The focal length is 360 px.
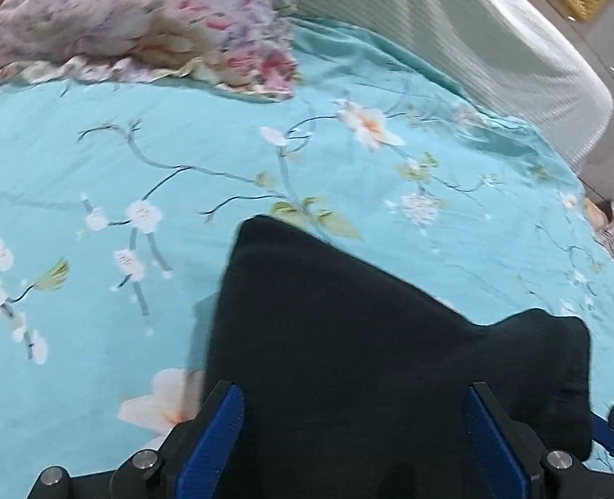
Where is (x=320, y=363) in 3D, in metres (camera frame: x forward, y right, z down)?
(0.153, 0.006, 0.050)

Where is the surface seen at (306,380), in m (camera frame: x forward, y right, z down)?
(0.147, -0.001, 0.056)

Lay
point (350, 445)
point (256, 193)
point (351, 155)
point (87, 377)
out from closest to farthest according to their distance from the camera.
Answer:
point (350, 445) → point (87, 377) → point (256, 193) → point (351, 155)

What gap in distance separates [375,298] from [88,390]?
16.0cm

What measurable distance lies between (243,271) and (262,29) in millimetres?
358

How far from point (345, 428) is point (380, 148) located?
14.99 inches

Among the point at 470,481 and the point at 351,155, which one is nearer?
the point at 470,481

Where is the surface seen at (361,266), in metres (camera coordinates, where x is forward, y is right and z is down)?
(0.193, 0.029, 0.009)

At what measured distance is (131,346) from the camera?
0.179 meters

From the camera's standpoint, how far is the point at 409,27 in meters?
0.496

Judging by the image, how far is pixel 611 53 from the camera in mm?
734

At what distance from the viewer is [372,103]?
504mm

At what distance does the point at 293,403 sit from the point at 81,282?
0.485 feet

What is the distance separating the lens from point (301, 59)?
0.467 metres

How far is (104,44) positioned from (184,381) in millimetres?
366

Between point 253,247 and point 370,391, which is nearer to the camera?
point 370,391

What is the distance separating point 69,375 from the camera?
0.493 ft

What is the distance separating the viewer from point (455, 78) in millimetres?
577

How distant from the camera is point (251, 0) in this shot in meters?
0.361

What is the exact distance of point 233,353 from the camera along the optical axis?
14.9 centimetres

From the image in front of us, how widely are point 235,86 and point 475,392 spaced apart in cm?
41.9

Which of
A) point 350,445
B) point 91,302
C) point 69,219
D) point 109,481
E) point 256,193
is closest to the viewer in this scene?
point 109,481
